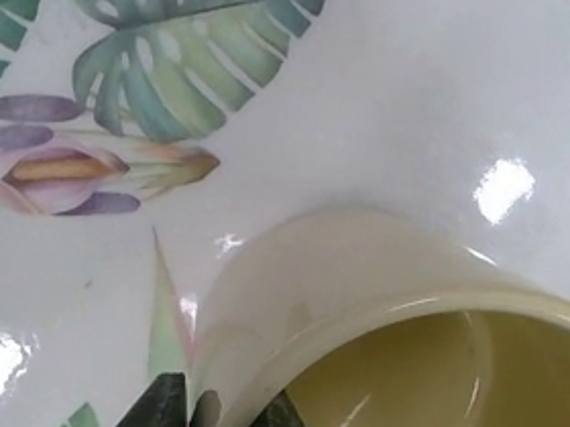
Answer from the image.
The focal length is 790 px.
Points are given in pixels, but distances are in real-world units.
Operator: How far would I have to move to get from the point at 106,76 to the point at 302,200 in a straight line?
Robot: About 0.058 meters.
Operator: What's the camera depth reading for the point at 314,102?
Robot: About 0.206 meters.
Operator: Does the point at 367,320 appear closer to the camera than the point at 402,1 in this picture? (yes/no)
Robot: Yes.
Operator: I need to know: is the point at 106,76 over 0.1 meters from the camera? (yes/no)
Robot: Yes.
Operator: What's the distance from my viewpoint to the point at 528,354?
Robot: About 0.172 meters.
